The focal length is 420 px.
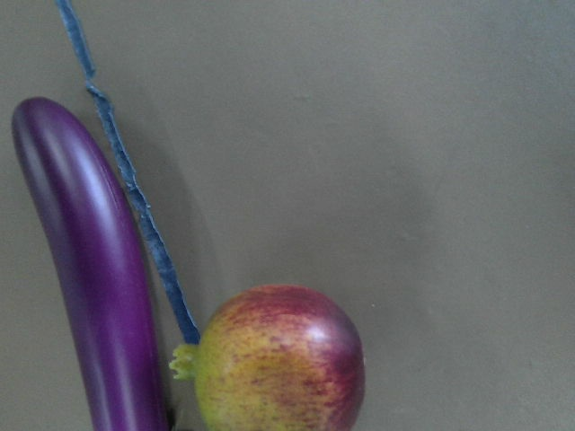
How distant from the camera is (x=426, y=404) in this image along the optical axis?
0.226 metres

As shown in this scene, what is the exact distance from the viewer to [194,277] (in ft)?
0.790

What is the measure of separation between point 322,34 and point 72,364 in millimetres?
243

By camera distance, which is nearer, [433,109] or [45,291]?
[433,109]

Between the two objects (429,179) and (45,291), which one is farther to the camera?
(45,291)

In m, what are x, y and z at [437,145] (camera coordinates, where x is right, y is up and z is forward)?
(0.080, 0.037, 0.223)

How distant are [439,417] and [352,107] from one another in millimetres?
176

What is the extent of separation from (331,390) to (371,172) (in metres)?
0.114

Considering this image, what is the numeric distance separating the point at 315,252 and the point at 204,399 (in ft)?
0.309

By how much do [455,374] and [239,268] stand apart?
13.1 cm

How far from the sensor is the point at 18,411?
258 mm

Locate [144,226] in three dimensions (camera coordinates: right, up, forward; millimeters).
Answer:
(-85, -7, 243)

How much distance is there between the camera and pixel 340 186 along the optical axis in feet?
0.752

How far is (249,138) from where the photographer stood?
0.771 feet

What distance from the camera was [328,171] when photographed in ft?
0.755

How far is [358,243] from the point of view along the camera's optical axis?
229mm

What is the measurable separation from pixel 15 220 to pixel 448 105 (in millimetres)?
263

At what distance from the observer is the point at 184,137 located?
0.240 meters

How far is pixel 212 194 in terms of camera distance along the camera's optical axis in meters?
0.238

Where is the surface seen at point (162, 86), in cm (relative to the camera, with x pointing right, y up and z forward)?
(-7.3, 7.4, 24.1)

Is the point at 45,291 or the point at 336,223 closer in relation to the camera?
the point at 336,223
